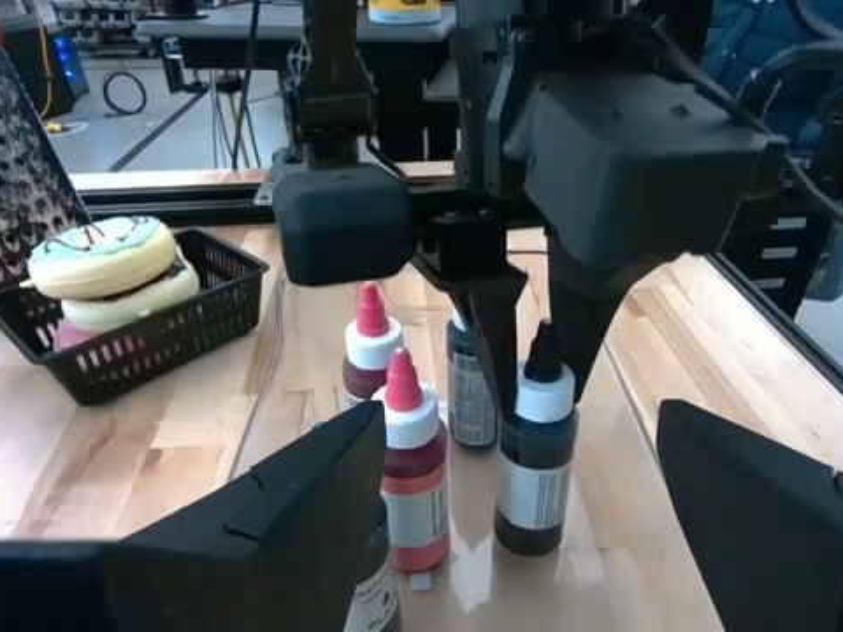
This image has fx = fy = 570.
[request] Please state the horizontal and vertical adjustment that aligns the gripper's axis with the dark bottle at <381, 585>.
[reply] 1.8 in to the left / 4.4 in down.
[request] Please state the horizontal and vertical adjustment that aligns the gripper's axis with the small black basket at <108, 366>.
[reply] 9.6 in to the left / 3.7 in down.
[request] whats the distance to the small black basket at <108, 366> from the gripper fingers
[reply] 13.7 in.
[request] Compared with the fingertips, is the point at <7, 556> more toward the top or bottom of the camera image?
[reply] Bottom.
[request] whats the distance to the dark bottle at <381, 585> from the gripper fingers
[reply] 5.5 in.
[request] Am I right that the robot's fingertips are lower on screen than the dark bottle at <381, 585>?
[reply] No.
